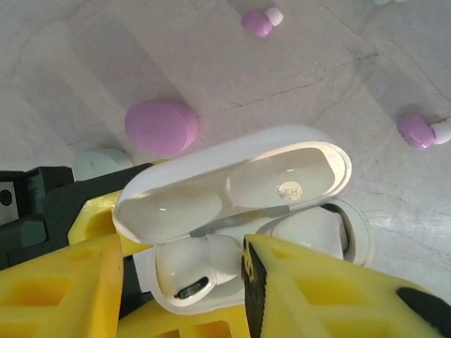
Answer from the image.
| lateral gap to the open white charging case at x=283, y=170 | Right: 2.4cm. |
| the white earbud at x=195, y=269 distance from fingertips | 0.9cm. |
